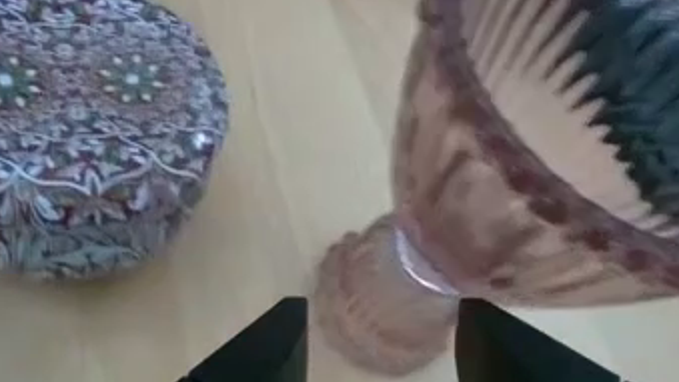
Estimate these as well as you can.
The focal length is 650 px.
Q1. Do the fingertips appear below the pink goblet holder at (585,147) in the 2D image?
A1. yes

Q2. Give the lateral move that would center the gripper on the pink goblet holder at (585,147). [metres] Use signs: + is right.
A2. 0.040

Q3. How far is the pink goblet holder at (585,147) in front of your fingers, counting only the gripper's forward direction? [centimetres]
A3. 2.3

